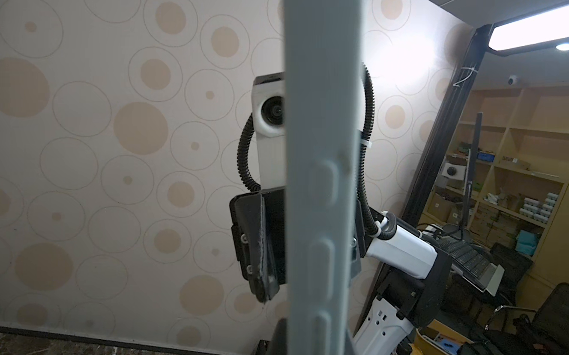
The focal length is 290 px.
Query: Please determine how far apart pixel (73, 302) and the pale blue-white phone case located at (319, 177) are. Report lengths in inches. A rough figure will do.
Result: about 34 inches
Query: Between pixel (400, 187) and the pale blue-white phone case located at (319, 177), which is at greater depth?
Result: pixel (400, 187)
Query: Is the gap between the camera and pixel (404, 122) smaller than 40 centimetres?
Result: no
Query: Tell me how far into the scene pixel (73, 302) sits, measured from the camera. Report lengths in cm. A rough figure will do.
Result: about 70 centimetres
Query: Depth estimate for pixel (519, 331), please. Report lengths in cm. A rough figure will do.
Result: about 216 centimetres
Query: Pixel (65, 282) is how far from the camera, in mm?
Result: about 691 millimetres
